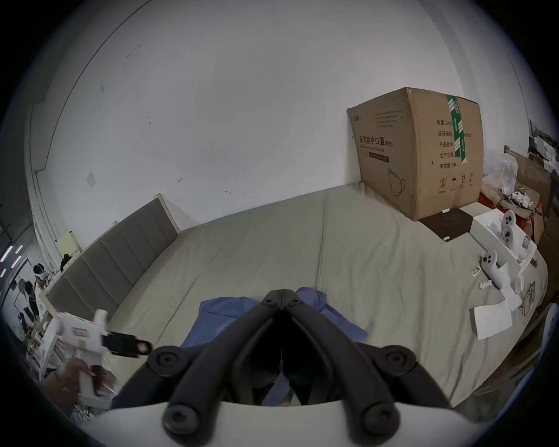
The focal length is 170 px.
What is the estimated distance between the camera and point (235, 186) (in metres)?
1.11

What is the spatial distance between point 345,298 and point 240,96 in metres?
1.15

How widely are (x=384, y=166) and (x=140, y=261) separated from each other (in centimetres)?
150.6

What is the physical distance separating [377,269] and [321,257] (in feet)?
0.60

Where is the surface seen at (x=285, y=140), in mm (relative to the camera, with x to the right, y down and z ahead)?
(38, -520, 957)

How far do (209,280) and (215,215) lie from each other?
2.408ft

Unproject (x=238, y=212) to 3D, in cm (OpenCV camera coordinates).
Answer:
(-30.5, -8.3, 119.7)

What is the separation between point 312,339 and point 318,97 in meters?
1.14

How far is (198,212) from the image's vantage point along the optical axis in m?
1.22

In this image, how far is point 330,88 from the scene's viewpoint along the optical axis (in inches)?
30.28

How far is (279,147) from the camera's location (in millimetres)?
977

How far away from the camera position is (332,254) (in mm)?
522

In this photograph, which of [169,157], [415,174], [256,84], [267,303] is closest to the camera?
[267,303]

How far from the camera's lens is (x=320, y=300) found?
14.74 inches

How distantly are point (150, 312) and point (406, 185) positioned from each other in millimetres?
1158

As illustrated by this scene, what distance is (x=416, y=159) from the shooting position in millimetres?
416

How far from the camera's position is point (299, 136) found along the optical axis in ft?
3.08

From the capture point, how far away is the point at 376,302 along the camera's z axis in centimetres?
32.3

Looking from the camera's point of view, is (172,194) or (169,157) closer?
(169,157)

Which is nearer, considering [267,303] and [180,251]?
[267,303]

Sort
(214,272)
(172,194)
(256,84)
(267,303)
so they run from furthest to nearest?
(172,194) → (256,84) → (214,272) → (267,303)

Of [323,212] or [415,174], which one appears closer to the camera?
[415,174]

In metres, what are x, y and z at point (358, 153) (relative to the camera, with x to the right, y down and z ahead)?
(0.518, -0.464, 0.947)
